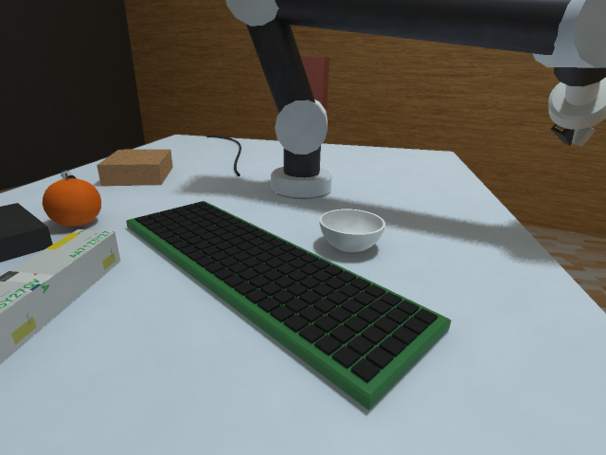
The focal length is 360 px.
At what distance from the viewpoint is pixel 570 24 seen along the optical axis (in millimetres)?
410

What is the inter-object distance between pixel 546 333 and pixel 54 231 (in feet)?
2.039

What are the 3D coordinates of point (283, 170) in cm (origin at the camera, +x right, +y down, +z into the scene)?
(-3.9, -11.5, 73.0)

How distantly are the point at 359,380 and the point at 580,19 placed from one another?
0.450 meters

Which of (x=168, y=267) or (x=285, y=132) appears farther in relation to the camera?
(x=285, y=132)

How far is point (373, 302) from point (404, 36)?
39.2 centimetres

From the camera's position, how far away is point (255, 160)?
3.087 feet

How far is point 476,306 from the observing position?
1.262ft

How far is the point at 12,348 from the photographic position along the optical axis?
12.01 inches

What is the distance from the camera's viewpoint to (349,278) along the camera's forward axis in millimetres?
397

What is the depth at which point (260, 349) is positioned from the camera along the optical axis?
31.8cm

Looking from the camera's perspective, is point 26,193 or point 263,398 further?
point 26,193

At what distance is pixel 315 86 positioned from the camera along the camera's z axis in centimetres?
202.4

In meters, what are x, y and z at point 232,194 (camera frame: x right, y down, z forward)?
(-0.134, -0.062, 0.691)

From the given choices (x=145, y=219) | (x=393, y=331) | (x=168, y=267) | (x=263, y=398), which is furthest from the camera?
(x=145, y=219)

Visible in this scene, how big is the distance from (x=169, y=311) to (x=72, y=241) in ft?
0.492

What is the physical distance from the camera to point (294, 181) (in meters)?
0.667
